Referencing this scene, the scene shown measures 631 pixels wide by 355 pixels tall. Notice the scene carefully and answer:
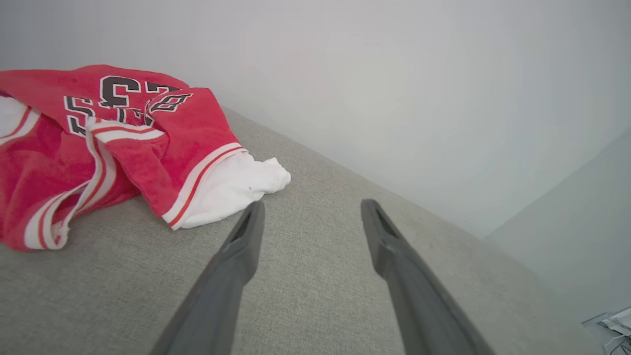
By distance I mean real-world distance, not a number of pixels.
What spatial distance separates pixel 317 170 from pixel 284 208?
12.1 centimetres

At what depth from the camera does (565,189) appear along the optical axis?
27.37 inches

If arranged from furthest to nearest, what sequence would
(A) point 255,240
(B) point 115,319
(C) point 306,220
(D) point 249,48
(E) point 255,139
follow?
(D) point 249,48
(E) point 255,139
(C) point 306,220
(B) point 115,319
(A) point 255,240

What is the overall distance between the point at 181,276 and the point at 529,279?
25.78 inches

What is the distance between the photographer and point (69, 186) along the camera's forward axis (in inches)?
7.54

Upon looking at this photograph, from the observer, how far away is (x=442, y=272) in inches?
13.58

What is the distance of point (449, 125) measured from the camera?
1.924 ft

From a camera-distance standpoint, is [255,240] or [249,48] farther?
[249,48]

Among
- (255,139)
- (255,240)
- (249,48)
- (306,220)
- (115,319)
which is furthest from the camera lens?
(249,48)

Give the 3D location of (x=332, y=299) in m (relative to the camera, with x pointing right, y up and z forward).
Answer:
(0.018, -0.124, 0.236)

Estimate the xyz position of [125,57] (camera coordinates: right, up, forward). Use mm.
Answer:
(-421, 254, 534)

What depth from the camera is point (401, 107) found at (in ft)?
1.853

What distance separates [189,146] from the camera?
0.863 ft

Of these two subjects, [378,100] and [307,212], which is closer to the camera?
[307,212]

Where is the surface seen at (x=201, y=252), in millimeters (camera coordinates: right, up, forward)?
(-99, -72, 216)

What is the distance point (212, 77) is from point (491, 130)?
672 millimetres

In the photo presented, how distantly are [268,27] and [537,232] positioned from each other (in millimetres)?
1013

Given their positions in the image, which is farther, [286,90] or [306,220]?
[286,90]

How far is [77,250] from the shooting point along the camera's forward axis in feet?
0.578

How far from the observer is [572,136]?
23.23 inches

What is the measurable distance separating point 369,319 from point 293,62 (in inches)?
18.97

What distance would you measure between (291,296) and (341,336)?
57 mm

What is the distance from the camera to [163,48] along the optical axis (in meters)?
0.520
